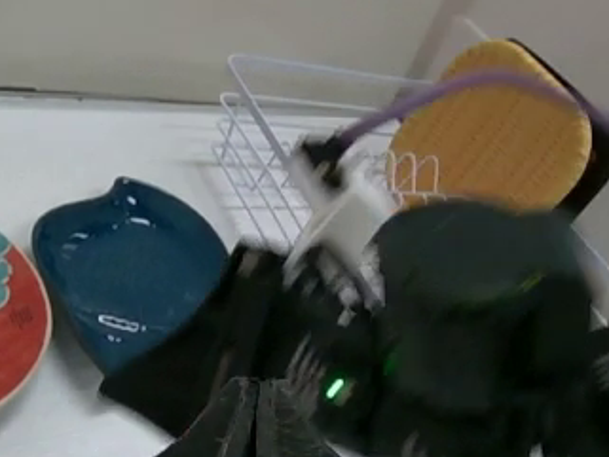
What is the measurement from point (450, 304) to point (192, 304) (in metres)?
0.382

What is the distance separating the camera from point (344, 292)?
1.025 feet

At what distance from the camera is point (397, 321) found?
235 millimetres

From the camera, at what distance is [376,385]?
0.274 m

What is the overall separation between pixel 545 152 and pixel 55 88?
1.593 ft

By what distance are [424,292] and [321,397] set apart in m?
0.081

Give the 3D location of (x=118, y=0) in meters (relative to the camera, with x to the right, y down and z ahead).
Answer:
(-0.181, -0.219, 0.743)

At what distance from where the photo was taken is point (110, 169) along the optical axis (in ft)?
2.274

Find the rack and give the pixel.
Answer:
(281, 158)

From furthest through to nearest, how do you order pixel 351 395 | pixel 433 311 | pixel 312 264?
pixel 312 264 > pixel 351 395 > pixel 433 311

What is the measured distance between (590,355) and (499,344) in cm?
7.0

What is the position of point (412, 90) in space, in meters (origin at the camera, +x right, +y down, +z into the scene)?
(0.152, -0.193, 1.080)

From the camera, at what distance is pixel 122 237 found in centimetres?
60.7

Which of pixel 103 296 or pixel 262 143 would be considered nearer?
pixel 103 296

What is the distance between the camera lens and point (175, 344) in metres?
0.344

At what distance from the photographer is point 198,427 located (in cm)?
11.1

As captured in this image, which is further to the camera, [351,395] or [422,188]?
[422,188]

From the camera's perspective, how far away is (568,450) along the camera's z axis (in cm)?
25.9
